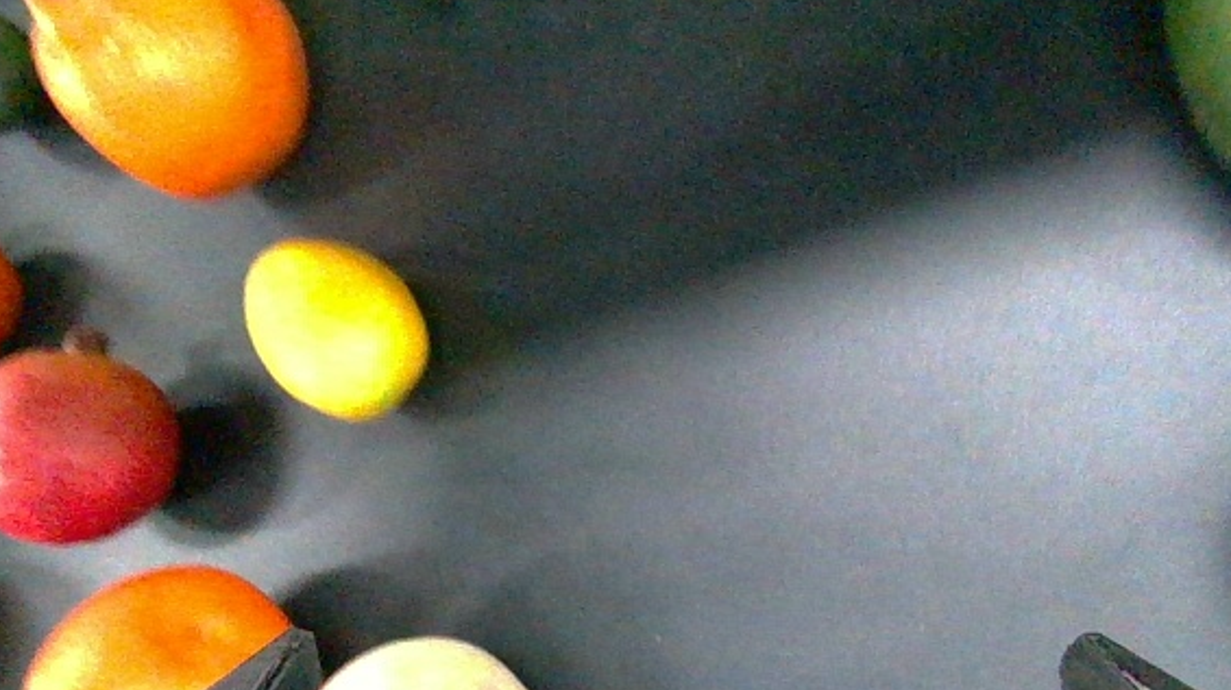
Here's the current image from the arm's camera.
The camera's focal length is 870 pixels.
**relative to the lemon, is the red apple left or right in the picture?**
left

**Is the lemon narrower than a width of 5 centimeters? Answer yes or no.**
no

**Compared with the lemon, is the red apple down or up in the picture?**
down

